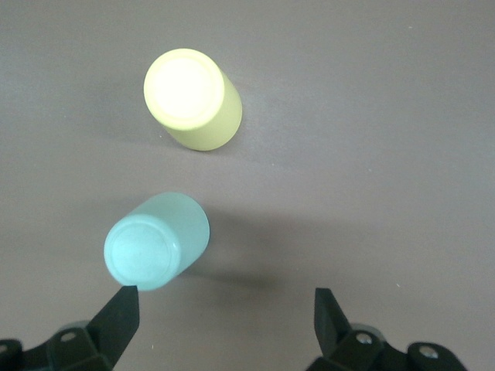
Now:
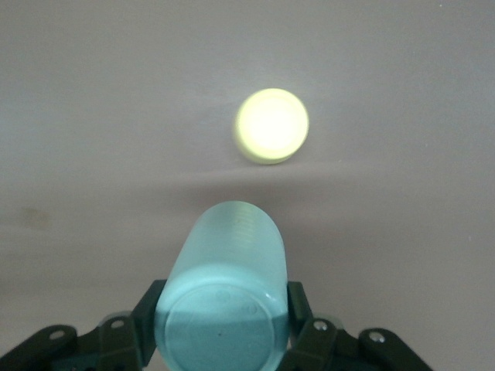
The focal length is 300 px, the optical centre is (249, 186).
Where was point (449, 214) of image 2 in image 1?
[381, 253]
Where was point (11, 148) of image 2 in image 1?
out of view
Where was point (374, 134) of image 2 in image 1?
[316, 145]
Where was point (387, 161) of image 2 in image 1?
[324, 177]
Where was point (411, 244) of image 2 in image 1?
[333, 277]
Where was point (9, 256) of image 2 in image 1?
out of view
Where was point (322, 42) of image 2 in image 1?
[280, 33]
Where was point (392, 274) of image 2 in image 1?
[305, 307]
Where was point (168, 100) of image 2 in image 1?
[103, 54]
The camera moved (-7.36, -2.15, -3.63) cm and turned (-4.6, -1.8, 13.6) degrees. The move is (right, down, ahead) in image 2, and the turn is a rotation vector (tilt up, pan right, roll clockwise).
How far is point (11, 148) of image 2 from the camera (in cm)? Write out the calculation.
In image 1: out of view, so can't triangulate
Depth by eye ≈ 32.2 cm
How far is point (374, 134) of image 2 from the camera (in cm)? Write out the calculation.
In image 1: (316, 145)
Lens distortion: small
Corrected for the turn = (316, 145) rotated by (4.6, 1.8, -13.6) degrees = (312, 104)
Shift in x = 312 - 374 = -62 px
Pixels from centre = 312 - 249 = 63 px
Depth = (focal length * move right - pixels from centre * move ahead) / shift = (300 * (-7.36) - 63 * (-3.63)) / (-62) = (-2208 - (-228.69)) / (-62) = -1979.31 / (-62) = 31.9 cm
